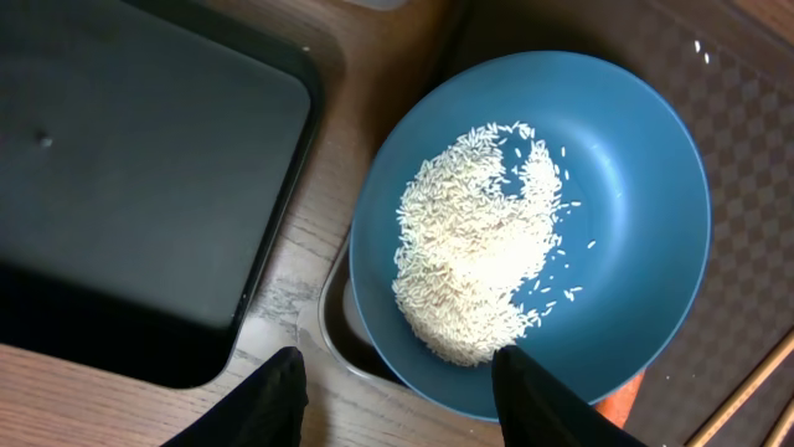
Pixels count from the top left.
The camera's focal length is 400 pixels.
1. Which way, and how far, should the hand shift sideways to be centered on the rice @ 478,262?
right: 4.9 centimetres
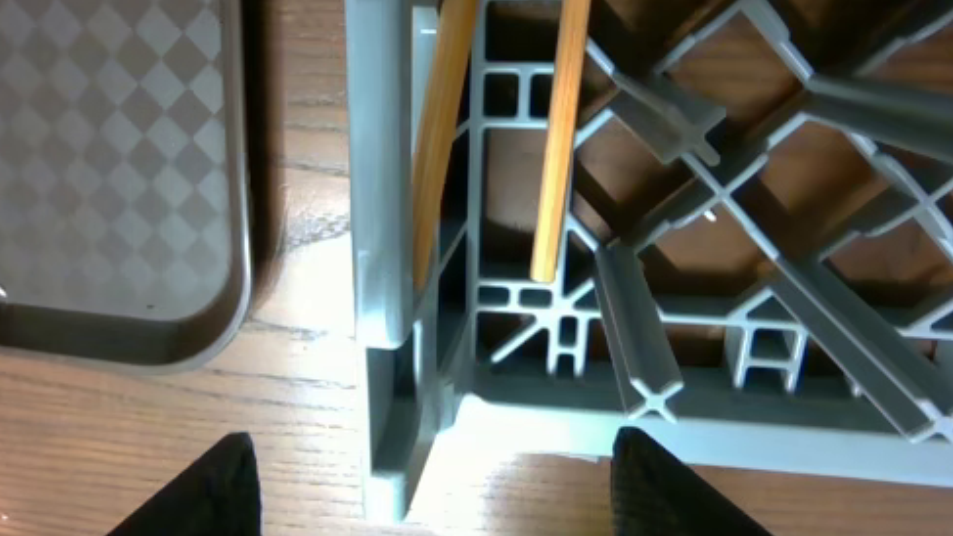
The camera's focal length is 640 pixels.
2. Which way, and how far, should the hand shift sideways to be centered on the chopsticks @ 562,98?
right: 3.4 centimetres
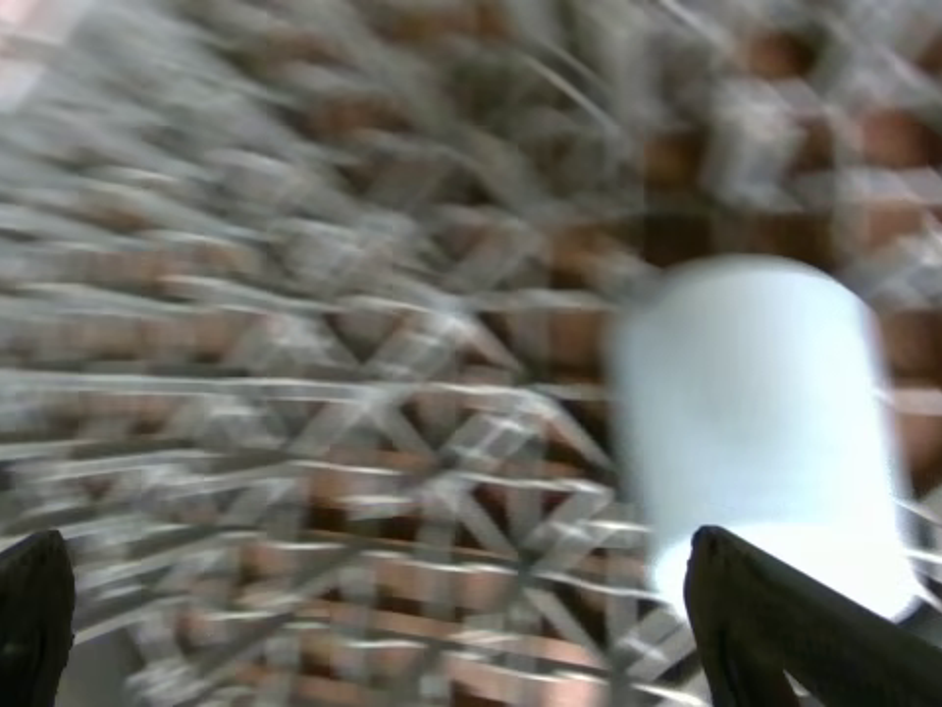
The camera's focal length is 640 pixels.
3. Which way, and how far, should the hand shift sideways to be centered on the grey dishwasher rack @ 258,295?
left: 6.7 centimetres
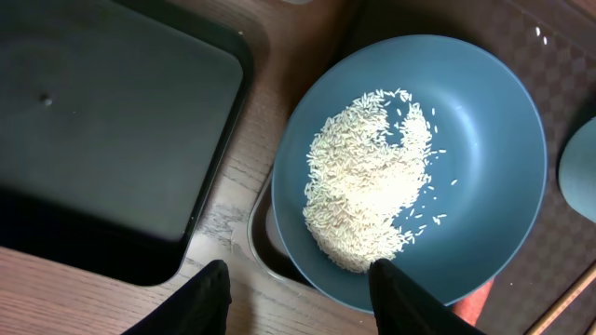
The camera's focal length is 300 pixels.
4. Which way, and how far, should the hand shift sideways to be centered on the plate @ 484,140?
right: 14.9 centimetres
